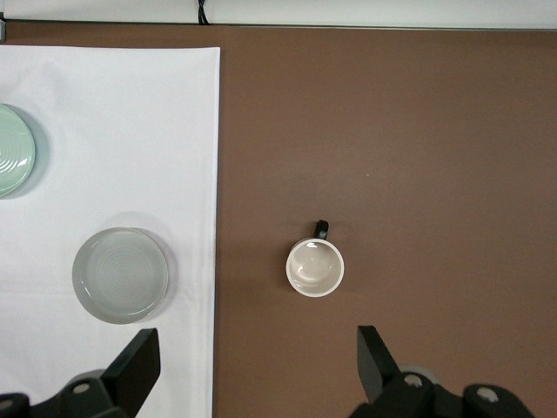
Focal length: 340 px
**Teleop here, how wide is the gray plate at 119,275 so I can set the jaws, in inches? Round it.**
7

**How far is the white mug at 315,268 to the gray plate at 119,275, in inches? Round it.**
15

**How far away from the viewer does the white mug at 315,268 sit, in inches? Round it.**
25

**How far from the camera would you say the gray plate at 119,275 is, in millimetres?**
641

